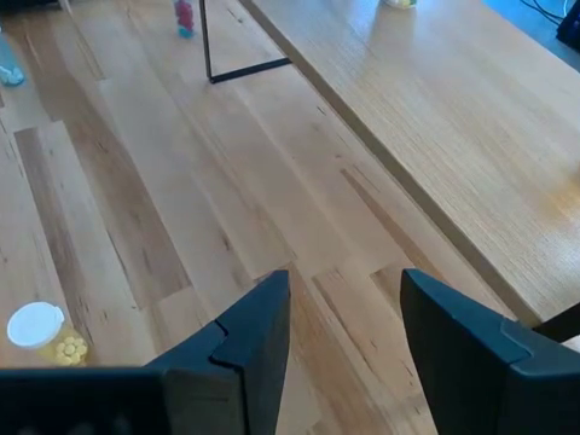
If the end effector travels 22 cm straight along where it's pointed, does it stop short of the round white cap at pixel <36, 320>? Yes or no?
no

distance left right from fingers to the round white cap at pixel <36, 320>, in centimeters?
17.3 cm left

